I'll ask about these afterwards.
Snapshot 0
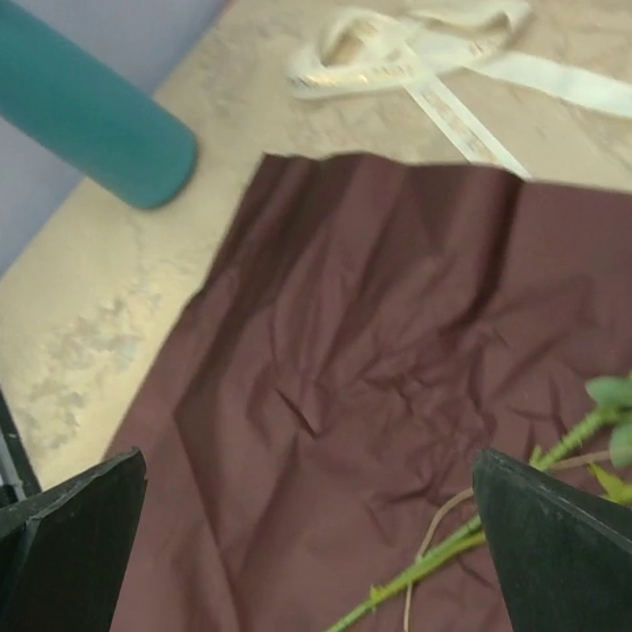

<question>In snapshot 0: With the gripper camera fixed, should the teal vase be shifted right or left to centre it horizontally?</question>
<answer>right</answer>
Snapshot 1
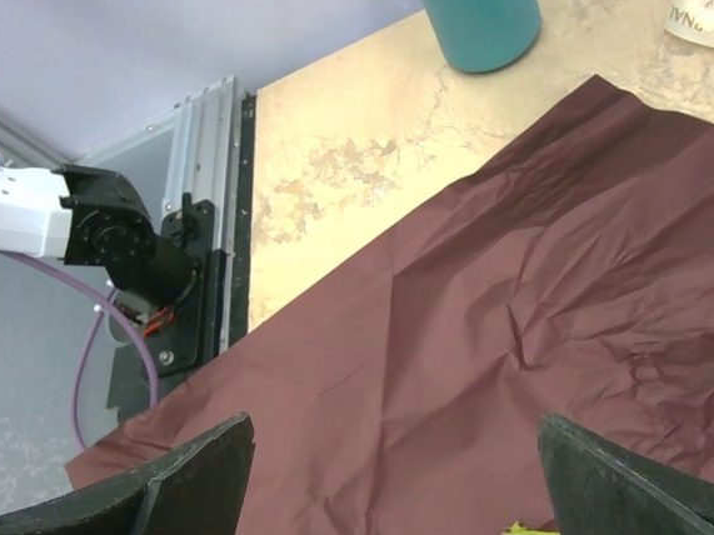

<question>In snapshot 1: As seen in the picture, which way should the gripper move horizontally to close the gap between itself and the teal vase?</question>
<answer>right</answer>
